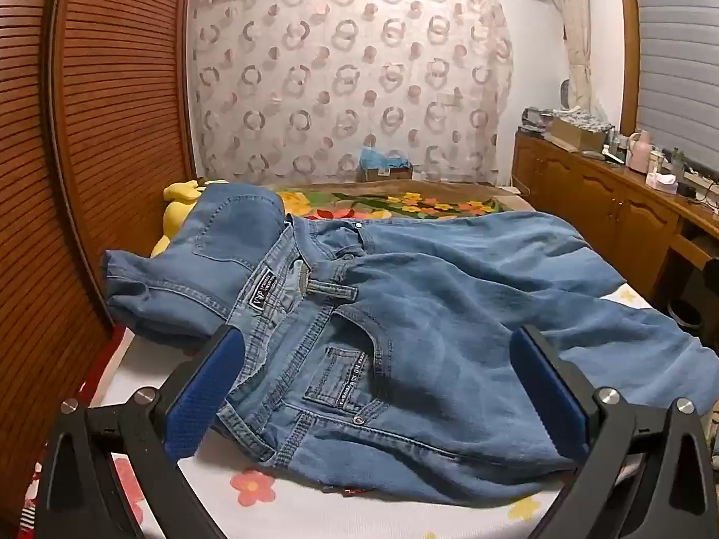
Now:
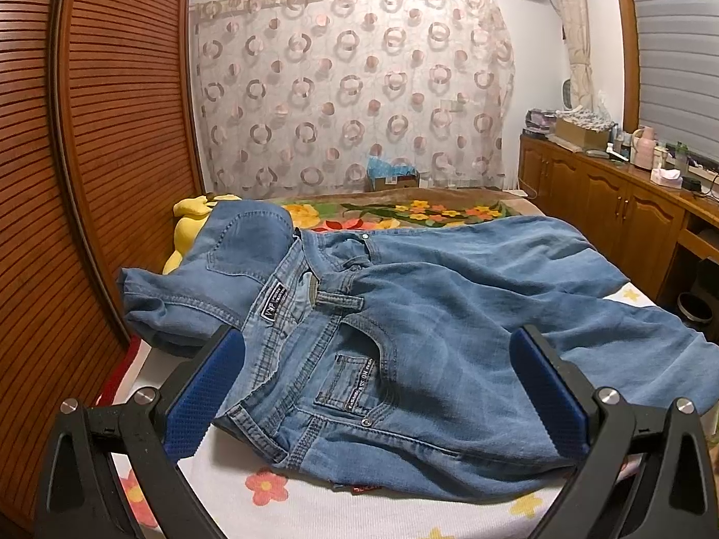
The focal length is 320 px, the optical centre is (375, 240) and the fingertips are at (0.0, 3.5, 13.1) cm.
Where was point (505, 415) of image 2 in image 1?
[504, 415]
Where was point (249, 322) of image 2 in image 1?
[236, 310]
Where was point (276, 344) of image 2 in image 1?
[264, 334]
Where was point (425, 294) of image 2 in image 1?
[421, 286]
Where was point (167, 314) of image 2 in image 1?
[151, 299]
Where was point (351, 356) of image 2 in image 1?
[343, 349]
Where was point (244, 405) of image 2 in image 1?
[230, 400]
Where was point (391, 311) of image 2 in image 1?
[386, 303]
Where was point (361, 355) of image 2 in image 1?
[353, 349]
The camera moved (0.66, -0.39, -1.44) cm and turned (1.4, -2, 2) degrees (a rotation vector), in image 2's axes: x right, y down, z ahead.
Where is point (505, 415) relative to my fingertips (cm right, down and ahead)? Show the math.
Same point in image 1: (504, 415)
Lens distortion: noticeable, but triangulation still works here
Without the rotation = (504, 415) rotated by (-1.4, 2, -2) degrees = (525, 423)
Parallax in x = 525 - 505 = 20 px
Pixels from centre = 525 - 375 = 150 px
Depth = (focal length * move right - pixels from centre * move ahead) / parallax = (320 * 0.66 - 150 * (-1.44)) / 20 = (211.2 - (-216)) / 20 = 427.2 / 20 = 21.4 cm
Right of the camera: about 10.5 cm
Down from the camera: about 14.1 cm
From the fingertips = (right, down, depth) - fingertips = (10.5, 14.1, 21.4) - (0.0, 3.5, 13.1) = (10.5, 10.6, 8.3) cm
Is that point where the fingertips would close? no
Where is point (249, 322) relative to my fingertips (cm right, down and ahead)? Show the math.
Same point in image 1: (236, 310)
Lens distortion: small
Without the rotation = (236, 310) rotated by (-1.4, 2, -2) degrees = (251, 322)
Parallax in x = 251 - 249 = 2 px, too small to triangulate
Depth: about 29.1 cm
Right of the camera: about -12.5 cm
Down from the camera: about 8.1 cm
From the fingertips = (right, down, depth) - fingertips = (-12.5, 8.1, 29.1) - (0.0, 3.5, 13.1) = (-12.5, 4.6, 16.0) cm
Is that point where the fingertips would close? no
